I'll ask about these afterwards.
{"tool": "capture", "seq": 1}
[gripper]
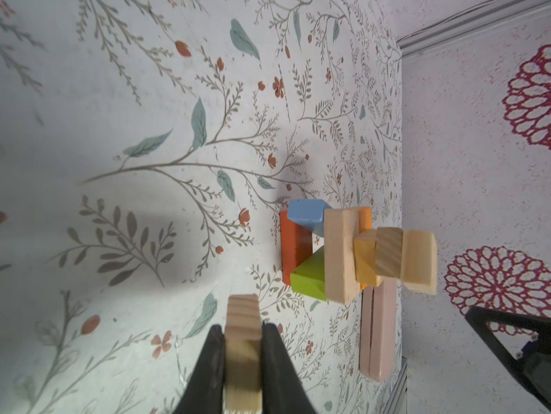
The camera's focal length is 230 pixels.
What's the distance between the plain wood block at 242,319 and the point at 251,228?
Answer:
8.5cm
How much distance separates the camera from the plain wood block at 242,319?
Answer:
9.5cm
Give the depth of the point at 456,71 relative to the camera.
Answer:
58.8cm
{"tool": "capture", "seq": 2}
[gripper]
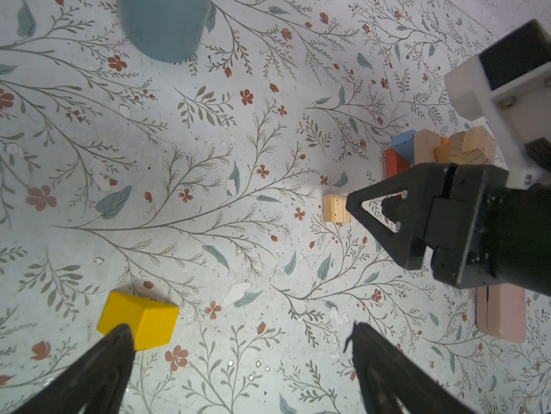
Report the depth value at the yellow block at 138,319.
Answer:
15.9cm
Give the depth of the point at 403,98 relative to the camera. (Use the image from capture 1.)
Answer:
65.0cm
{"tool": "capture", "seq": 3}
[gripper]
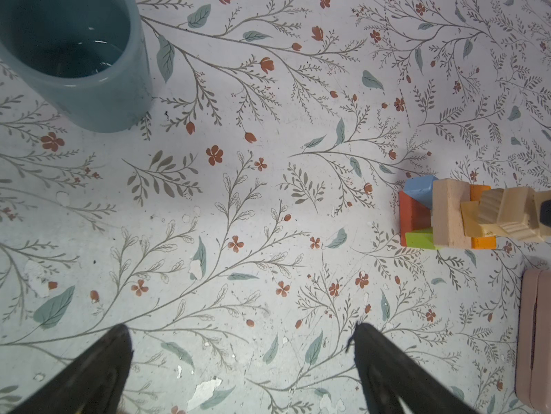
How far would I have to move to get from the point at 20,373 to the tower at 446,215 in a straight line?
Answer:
36.5cm
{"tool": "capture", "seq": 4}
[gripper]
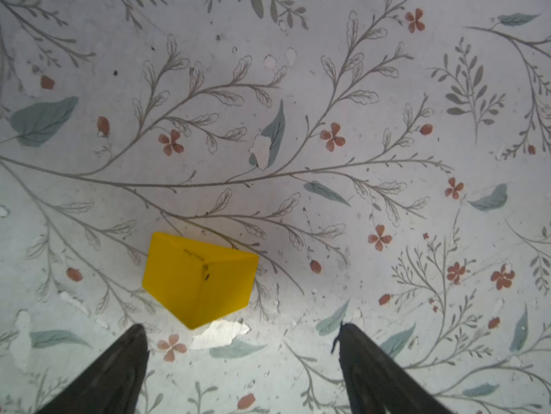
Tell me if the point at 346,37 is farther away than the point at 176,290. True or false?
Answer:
true
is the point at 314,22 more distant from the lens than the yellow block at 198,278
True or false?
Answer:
true
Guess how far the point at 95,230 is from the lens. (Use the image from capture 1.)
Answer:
9.3cm
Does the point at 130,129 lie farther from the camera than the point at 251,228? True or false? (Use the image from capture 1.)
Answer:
false
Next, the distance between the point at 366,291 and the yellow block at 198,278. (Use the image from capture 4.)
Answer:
10.5cm
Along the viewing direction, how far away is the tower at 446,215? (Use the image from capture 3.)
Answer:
23.4cm
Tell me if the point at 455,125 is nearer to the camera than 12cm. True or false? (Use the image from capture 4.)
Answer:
false
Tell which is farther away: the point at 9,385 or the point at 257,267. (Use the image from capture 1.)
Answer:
the point at 257,267
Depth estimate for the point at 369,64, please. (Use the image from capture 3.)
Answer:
29.0cm
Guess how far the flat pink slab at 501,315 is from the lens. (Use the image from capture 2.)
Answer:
39.3cm
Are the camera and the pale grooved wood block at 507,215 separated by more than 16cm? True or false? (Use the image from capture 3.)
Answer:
true
